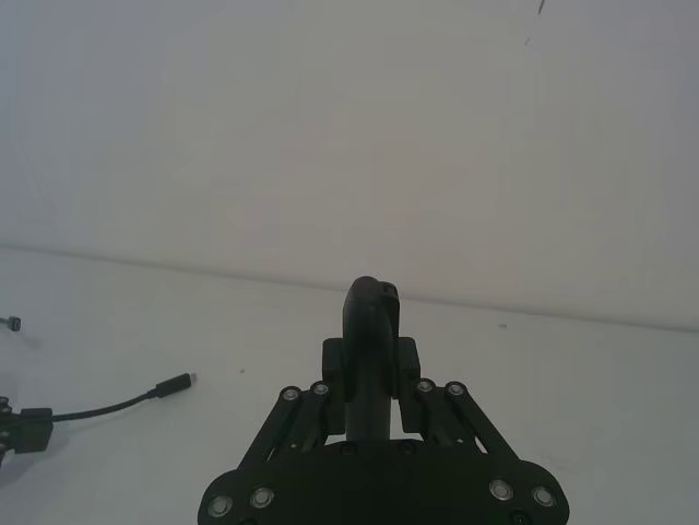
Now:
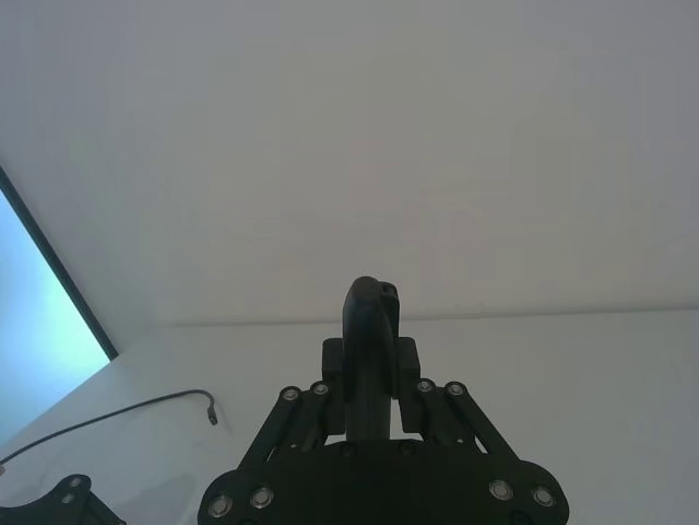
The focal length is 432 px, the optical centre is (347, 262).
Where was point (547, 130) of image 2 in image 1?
[424, 134]
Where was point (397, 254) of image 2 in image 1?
[264, 212]
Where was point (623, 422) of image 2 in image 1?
hidden
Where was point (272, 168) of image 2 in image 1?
[157, 85]
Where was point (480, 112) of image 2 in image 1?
[373, 98]
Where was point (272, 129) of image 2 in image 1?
[168, 43]
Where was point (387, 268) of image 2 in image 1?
[251, 224]
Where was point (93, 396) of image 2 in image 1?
out of view
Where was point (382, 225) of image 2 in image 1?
[257, 179]
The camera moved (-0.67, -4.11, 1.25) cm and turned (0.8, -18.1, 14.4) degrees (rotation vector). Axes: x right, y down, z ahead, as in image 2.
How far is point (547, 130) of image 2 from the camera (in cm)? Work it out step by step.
Same point in image 1: (424, 134)
Lens distortion: small
Without the rotation = (424, 134) rotated by (-0.8, 18.1, -14.4) degrees = (537, 93)
Disparity in y = 93 - 130 = -37 px
Pixels from centre = 93 - 262 = -169 px
Depth = (focal length * move down - pixels from centre * move ahead) / disparity = (432 * (-4.11) - (-169) * 1.25) / (-37) = (-1775.52 - (-211.25)) / (-37) = -1564.27 / (-37) = 42.3 cm
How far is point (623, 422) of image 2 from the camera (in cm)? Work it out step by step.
Same point in image 1: hidden, so can't triangulate
Depth by eye: about 36.9 cm
